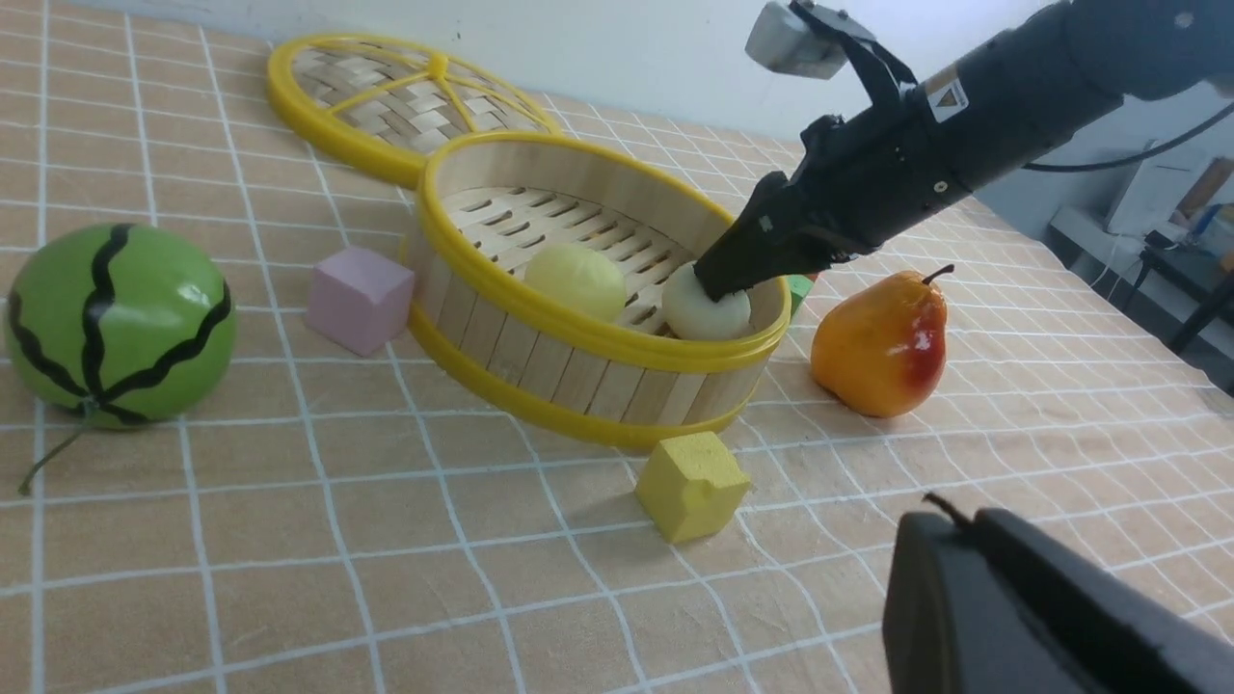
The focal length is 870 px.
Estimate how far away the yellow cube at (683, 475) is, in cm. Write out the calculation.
Real size ≈ 5.1 cm
Opposite edges: (659, 442), (721, 528)
Apparent size = √((721 - 659)² + (528 - 442)²) = 106 px
Depth = focal length × real size / apparent size = 870 × 5.1 / 106 = 41.9 cm
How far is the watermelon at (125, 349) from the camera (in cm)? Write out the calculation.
Real size ≈ 7.2 cm
Opposite edges: (99, 225), (141, 424)
Apparent size = √((141 - 99)² + (424 - 225)²) = 203 px
Depth = focal length × real size / apparent size = 870 × 7.2 / 203 = 30.9 cm
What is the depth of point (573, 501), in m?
0.40
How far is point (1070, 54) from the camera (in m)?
0.35
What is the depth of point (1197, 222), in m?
1.27
